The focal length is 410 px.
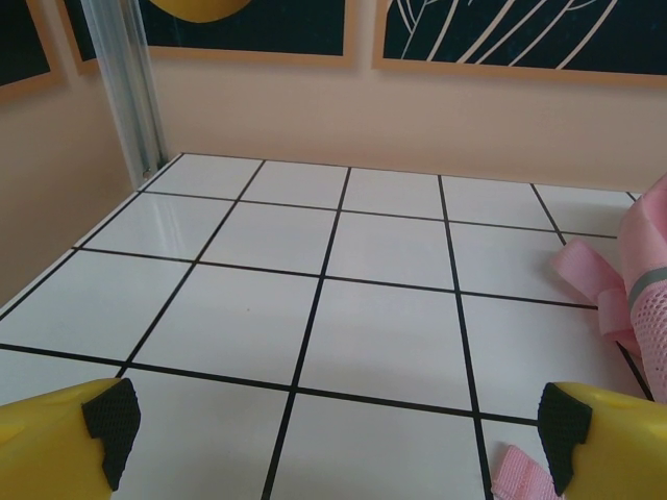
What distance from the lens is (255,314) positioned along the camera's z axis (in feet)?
0.907

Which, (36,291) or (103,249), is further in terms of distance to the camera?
(103,249)

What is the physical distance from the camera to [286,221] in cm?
37.2

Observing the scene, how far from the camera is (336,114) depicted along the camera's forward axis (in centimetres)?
45.8

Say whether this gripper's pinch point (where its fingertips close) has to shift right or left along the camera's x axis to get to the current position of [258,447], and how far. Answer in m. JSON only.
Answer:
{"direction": "left", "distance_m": 0.037}

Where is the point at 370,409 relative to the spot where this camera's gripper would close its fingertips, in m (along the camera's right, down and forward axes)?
(0.019, 0.050, 0.126)

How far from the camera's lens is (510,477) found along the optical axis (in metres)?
0.191

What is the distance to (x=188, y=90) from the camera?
46.6 centimetres

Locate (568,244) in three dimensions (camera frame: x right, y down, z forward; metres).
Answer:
(0.184, -0.006, 0.318)

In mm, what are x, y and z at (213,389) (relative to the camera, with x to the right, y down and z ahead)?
(-66, 76, 227)

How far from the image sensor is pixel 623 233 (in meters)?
0.253

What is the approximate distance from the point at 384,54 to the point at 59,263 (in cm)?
35.5

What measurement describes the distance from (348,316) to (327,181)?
0.202m

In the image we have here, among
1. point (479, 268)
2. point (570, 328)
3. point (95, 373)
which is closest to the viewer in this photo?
point (95, 373)

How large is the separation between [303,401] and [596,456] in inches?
6.52

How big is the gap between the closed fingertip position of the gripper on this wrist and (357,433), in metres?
0.129

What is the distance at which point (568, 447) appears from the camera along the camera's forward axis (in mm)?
83

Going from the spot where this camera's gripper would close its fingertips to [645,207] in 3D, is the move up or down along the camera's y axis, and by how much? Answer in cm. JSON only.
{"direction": "up", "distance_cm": 6.2}

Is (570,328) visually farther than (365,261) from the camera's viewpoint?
No

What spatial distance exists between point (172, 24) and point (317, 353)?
0.389 metres

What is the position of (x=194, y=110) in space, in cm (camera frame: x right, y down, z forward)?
(-16.0, -16.5, 47.8)

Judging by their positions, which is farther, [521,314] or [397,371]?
[521,314]

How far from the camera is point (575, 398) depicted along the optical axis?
0.082 metres

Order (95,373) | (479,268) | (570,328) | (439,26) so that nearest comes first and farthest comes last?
(95,373) → (570,328) → (479,268) → (439,26)

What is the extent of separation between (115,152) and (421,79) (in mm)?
341

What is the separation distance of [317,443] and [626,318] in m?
0.205

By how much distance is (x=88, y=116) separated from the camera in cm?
41.0
